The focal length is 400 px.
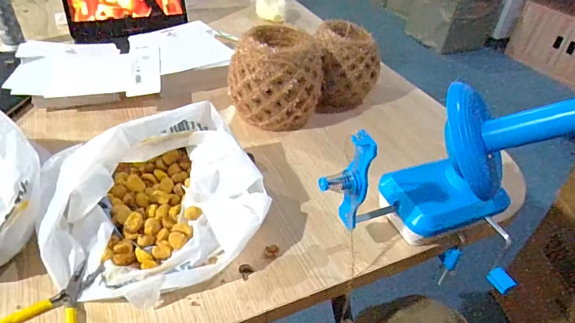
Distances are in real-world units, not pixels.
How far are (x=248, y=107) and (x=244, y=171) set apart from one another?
186 millimetres

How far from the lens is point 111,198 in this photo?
508mm

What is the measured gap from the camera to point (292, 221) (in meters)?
0.52

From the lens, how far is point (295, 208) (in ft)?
1.76

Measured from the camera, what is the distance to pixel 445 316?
548 millimetres

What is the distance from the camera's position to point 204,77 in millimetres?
748

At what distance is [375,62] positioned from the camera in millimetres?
707

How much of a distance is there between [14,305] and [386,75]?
0.74 m

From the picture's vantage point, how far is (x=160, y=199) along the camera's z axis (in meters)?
0.51

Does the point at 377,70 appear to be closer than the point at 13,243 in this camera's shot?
No

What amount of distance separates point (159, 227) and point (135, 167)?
0.12 metres

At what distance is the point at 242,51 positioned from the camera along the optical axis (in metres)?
0.62

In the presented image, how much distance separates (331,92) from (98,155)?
41.5cm

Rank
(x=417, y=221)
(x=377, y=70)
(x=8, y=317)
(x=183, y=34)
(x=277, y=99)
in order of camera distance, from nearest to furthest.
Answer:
(x=8, y=317), (x=417, y=221), (x=277, y=99), (x=377, y=70), (x=183, y=34)

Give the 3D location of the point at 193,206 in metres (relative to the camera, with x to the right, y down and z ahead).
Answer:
(-0.115, 0.056, 0.488)

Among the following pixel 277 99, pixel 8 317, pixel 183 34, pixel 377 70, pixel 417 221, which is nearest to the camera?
pixel 8 317

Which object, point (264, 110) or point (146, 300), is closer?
point (146, 300)

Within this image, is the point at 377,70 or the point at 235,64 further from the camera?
the point at 377,70

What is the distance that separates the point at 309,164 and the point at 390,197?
0.15 m

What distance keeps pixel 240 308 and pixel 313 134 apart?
0.34m

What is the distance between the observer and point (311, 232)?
0.50 meters

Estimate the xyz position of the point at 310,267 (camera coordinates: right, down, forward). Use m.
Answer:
(0.027, 0.123, 0.462)

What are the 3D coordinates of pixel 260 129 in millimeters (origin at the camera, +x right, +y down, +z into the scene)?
(-45, -53, 668)
